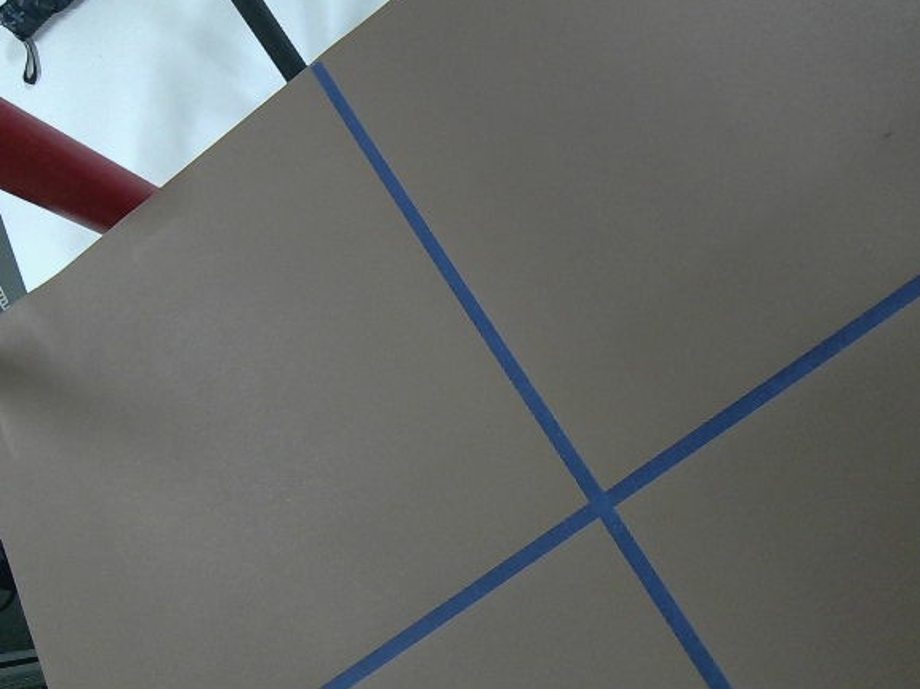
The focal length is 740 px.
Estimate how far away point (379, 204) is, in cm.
52.2
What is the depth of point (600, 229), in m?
0.47
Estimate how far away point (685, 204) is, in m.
0.45
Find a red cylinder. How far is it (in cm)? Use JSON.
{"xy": [48, 167], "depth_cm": 56.4}
